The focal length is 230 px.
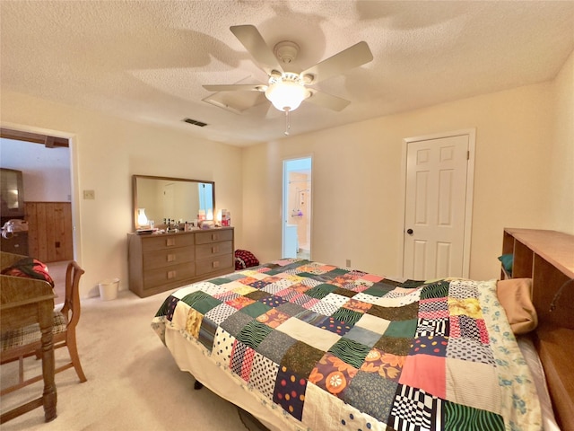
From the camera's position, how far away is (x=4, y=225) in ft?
13.2

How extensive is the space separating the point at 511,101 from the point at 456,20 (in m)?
1.45

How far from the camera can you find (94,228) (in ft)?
10.0

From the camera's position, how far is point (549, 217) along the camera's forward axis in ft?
6.81

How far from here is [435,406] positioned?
0.74 meters

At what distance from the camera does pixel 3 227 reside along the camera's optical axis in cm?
408

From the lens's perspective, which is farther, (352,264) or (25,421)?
(352,264)

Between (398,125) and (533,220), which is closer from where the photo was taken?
(533,220)

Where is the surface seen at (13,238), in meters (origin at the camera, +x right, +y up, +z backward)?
(-4.81, -0.40, -4.10)

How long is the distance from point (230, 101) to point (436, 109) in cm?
233

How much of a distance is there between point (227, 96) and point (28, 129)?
239 centimetres

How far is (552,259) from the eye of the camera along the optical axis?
917mm

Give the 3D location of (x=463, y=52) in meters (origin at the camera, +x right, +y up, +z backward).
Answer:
(1.32, 1.22, -1.74)

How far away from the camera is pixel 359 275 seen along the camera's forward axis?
2.00m

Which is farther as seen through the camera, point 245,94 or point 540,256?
point 245,94

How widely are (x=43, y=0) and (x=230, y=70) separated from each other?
3.66ft

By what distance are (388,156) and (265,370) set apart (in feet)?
9.38

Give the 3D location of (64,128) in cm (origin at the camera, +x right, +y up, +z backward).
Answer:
(-264, 103, -276)

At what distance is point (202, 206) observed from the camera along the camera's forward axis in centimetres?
420

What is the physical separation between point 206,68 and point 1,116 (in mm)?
2306

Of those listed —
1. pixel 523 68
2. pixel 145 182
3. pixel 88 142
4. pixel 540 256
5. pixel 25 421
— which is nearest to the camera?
pixel 540 256

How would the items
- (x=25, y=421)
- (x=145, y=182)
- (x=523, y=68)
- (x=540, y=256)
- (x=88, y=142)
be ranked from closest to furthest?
1. (x=540, y=256)
2. (x=25, y=421)
3. (x=523, y=68)
4. (x=88, y=142)
5. (x=145, y=182)

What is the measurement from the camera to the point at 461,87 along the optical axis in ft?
7.48
